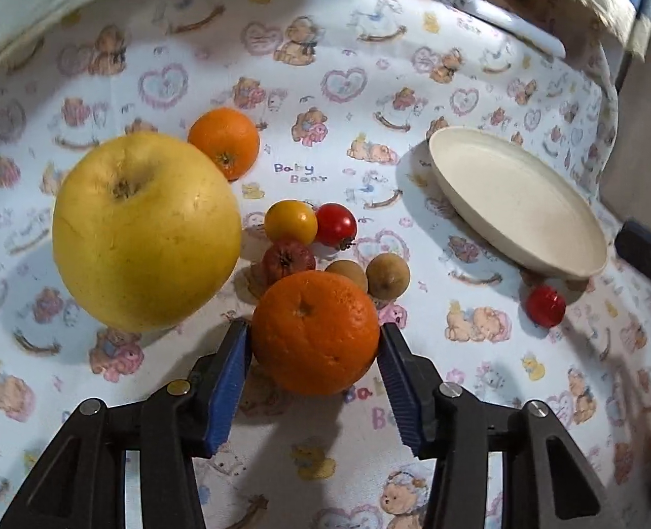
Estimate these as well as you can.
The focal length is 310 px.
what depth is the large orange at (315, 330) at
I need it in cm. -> Somewhere near 10.3 centimetres.
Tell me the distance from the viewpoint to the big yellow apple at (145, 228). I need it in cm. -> Close to 8.6 centimetres.
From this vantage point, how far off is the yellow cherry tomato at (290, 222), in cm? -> Roughly 15.9 centimetres.
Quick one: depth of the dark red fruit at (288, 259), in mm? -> 145 millimetres or so.
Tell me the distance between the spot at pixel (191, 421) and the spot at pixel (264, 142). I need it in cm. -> Roughly 21.1 centimetres in a straight line.
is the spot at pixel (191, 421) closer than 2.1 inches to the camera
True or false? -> False
